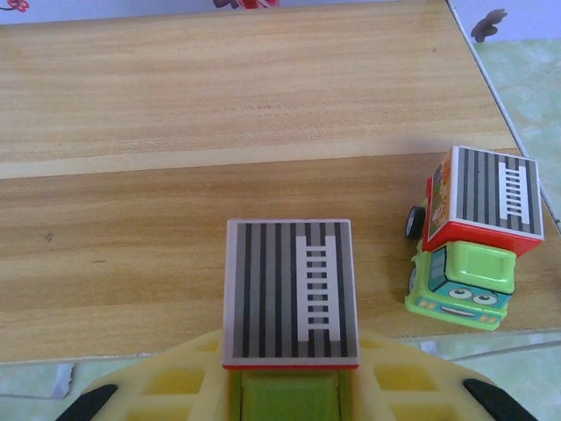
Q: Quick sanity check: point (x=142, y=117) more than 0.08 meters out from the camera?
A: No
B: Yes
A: B
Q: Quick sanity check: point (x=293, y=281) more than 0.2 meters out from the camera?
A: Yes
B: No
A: B
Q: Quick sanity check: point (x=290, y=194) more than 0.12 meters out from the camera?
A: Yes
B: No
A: A
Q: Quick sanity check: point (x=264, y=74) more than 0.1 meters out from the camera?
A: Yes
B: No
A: A
